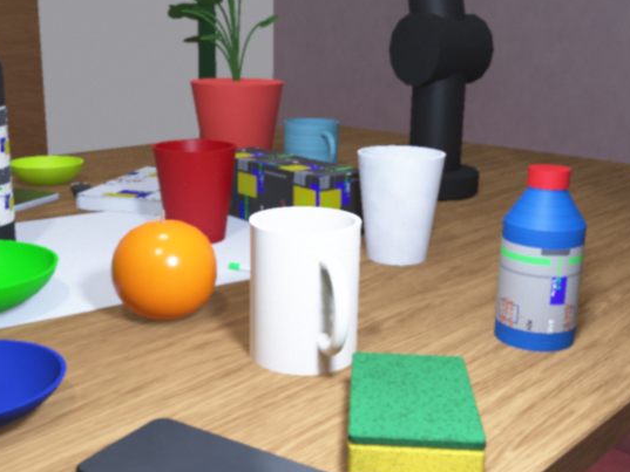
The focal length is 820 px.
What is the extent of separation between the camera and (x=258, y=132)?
1279 millimetres

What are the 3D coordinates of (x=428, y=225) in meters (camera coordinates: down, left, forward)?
(-0.010, -0.113, 0.809)

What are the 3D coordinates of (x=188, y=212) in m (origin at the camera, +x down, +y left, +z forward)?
(-0.024, 0.131, 0.846)

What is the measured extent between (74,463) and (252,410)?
113mm

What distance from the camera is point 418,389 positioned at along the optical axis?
0.47 metres

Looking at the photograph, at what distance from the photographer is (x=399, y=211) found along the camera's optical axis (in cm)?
78.8

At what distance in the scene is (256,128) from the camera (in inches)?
50.11

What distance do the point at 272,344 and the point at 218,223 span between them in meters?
0.33

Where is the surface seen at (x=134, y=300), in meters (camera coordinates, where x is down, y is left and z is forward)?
(0.049, 0.137, 0.620)

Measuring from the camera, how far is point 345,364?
0.57m

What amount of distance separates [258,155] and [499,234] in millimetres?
299

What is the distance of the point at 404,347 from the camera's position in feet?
1.99

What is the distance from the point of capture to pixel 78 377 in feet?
1.79

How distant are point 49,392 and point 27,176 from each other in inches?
27.88

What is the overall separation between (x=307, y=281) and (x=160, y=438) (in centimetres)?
14.5

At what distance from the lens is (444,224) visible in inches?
38.32

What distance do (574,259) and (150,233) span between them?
31.5 cm

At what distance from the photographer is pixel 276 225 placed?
23.54 inches
